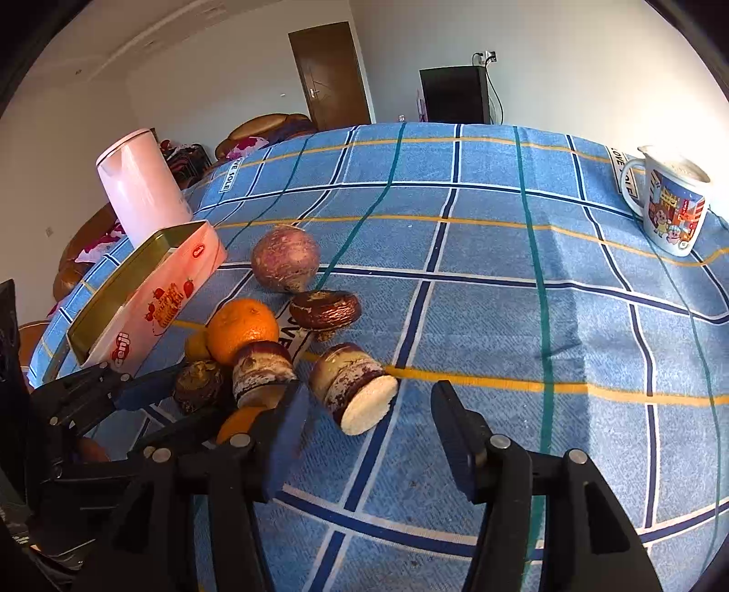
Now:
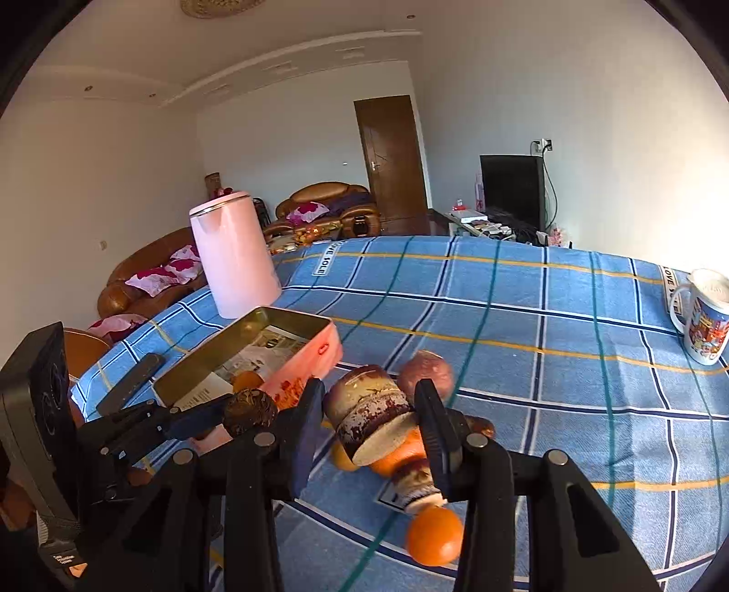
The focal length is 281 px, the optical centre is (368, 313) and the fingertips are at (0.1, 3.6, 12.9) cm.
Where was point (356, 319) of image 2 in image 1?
[247, 221]
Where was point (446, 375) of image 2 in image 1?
[299, 245]
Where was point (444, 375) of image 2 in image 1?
[296, 245]
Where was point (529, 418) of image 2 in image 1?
[418, 292]
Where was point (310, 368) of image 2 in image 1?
[186, 273]
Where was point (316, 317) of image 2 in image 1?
[196, 223]
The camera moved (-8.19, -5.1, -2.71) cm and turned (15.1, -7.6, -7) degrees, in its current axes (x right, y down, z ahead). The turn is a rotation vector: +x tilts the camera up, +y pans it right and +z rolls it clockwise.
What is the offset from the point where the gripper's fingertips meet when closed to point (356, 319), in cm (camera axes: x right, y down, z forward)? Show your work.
In image 1: (247, 221)
Lens distortion: too large to triangulate
Depth by eye ≈ 38.8 cm
Right of the camera = (x - centre x) × depth / focal length = (356 - 368) × 38.8 / 281 = -1.7 cm
Down from the camera = (y - centre y) × depth / focal length = (319 - 313) × 38.8 / 281 = 0.8 cm
Offset = (right, down, depth) - fingertips = (-1.7, 0.8, 38.8) - (0.1, 3.6, 12.9) = (-1.8, -2.8, 25.9) cm
Would the fingertips close on that exact spot? no
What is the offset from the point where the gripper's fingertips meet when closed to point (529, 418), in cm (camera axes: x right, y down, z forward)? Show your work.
In image 1: (418, 292)
Lens distortion: too large to triangulate
Depth by eye ≈ 19.6 cm
Right of the camera ≈ 13.6 cm
Down from the camera ≈ 8.9 cm
Offset = (right, down, depth) - fingertips = (13.6, 8.9, 19.6) - (0.1, 3.6, 12.9) = (13.5, 5.3, 6.7) cm
Would the fingertips close on that exact spot? no
